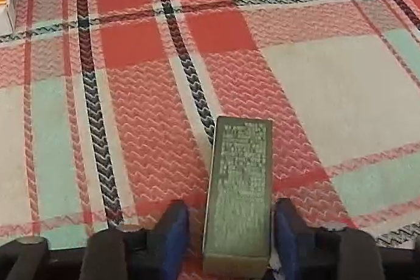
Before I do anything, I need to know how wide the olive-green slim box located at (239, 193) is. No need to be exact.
Around 2 cm across.
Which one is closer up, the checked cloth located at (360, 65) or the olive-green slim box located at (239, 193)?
The olive-green slim box, it seems.
